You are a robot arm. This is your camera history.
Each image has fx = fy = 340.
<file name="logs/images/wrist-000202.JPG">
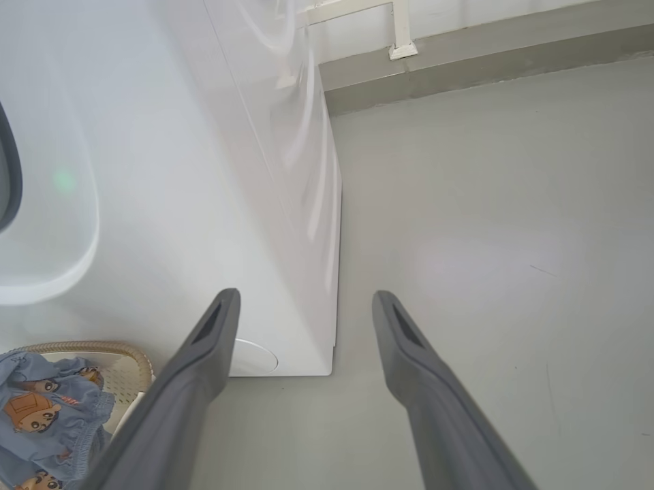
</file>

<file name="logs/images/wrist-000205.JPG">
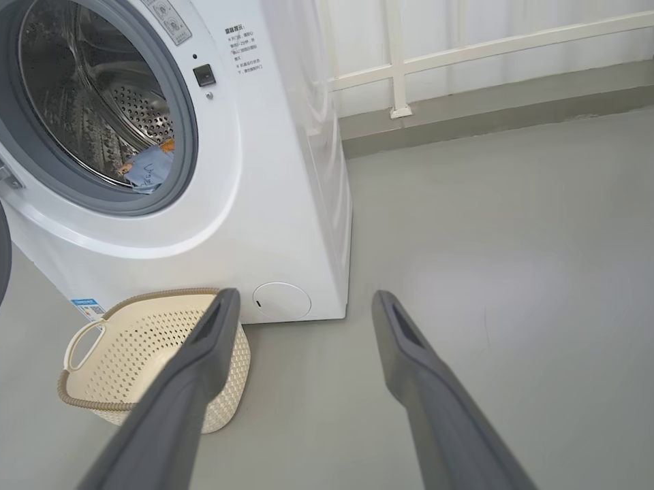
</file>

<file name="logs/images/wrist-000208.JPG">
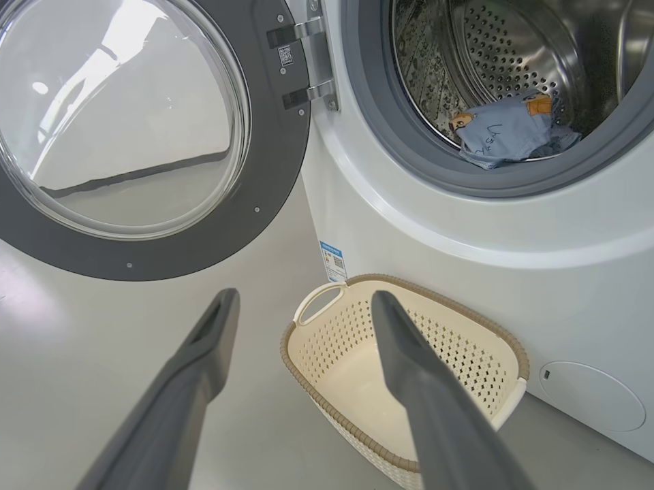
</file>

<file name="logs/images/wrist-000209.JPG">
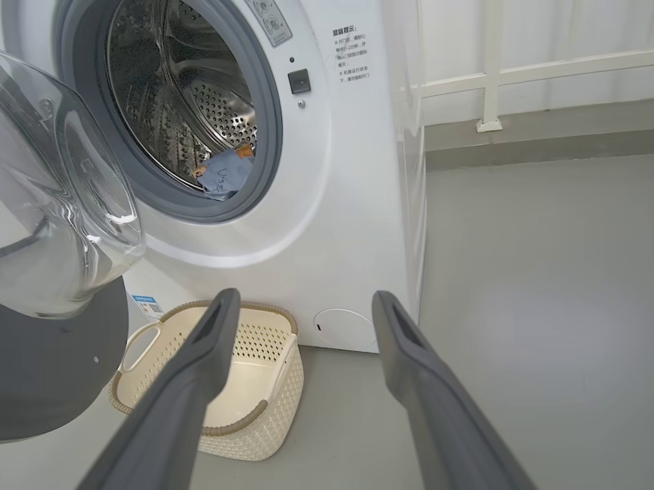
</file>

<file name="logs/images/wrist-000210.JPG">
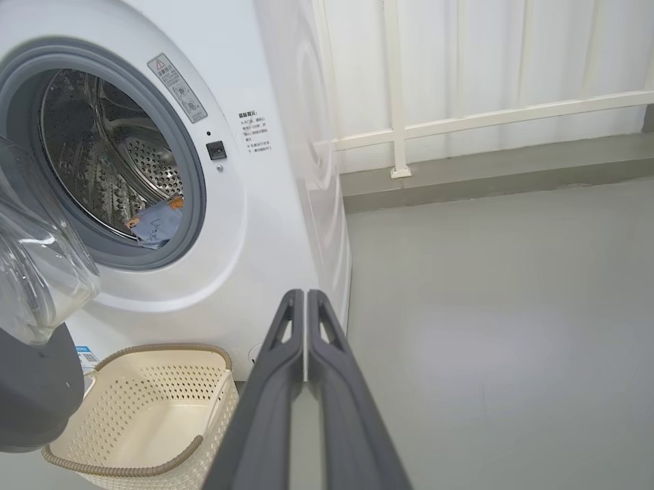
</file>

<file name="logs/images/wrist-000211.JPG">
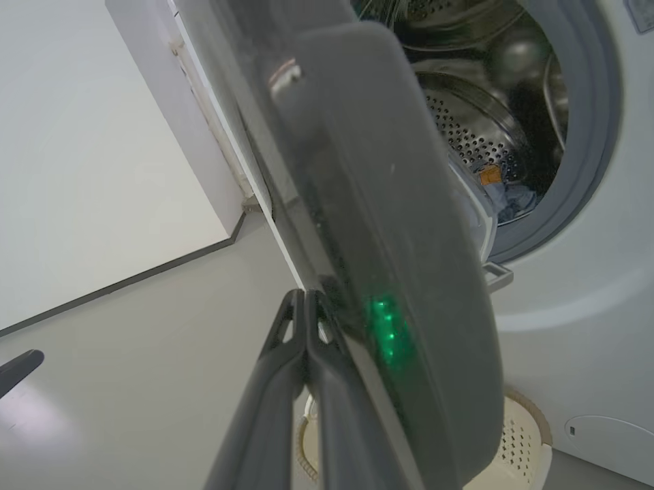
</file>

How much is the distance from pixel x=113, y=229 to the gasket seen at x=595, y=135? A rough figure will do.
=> Approximately 67 inches
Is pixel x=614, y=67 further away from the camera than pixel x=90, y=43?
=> No
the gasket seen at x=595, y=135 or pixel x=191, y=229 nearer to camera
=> The gasket seen at x=595, y=135
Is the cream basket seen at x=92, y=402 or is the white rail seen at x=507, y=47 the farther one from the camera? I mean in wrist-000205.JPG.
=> The white rail
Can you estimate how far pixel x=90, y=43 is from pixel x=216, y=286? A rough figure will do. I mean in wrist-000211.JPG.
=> Approximately 40 inches
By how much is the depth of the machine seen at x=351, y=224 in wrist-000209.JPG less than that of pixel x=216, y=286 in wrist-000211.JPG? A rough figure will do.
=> 32 inches
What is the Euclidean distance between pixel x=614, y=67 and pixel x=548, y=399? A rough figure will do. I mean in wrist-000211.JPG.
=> Approximately 14 inches
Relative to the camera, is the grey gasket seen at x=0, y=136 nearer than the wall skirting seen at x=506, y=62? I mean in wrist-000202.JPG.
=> Yes
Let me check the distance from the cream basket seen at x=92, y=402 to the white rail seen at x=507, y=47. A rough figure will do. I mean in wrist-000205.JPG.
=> Approximately 53 inches
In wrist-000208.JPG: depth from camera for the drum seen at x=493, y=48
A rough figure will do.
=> Approximately 22 inches
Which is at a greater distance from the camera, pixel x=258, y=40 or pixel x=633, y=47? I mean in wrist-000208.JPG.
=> Pixel x=633, y=47
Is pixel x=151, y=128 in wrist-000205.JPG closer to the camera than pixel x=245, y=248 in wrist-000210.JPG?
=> No
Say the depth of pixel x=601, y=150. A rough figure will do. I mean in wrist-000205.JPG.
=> Approximately 34 inches
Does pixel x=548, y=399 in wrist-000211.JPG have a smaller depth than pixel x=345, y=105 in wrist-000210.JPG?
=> Yes
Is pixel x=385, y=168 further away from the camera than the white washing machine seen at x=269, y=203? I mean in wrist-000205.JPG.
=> Yes
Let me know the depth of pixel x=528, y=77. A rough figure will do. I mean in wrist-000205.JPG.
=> Approximately 45 inches
